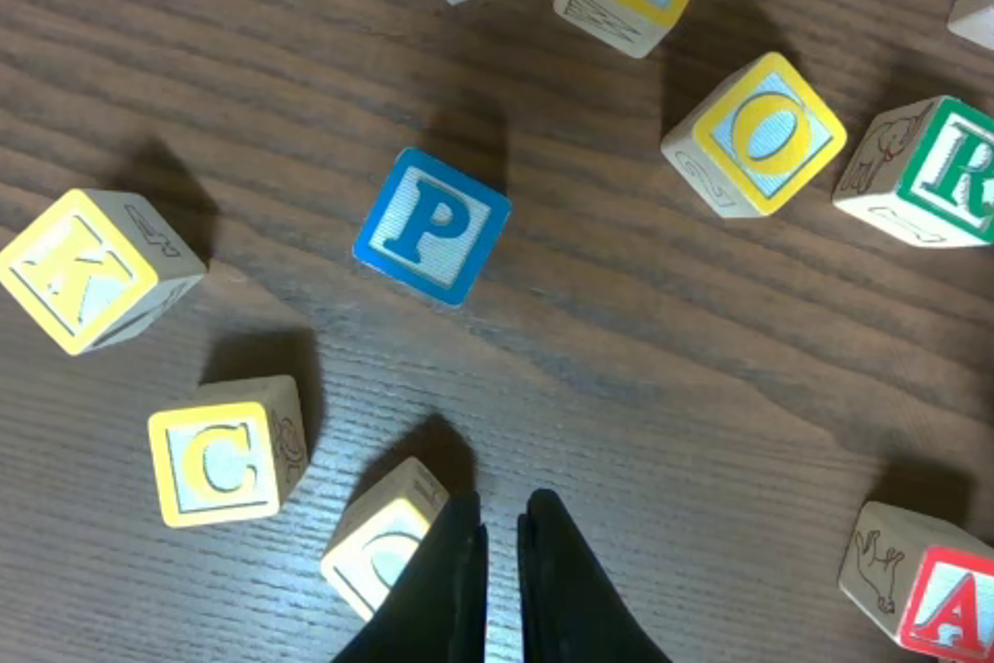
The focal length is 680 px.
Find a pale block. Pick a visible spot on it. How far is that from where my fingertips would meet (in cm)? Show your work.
Where the fingertips would meet: at (490, 528), depth ≈ 9.5 cm
Pale block: at (390, 519), depth ≈ 17.0 cm
Forward = object depth − fingertip depth = 17.0 − 9.5 = 7.5 cm
Right of the fingertips ≈ -2.6 cm
Down from the fingertips ≈ 2.4 cm
Total distance = √(forward² + right² + down²) = √(7.5² + (-2.6)² + 2.4²) = 8.3 cm
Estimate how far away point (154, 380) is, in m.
0.195
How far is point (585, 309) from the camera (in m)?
0.197
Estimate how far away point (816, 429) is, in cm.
20.3
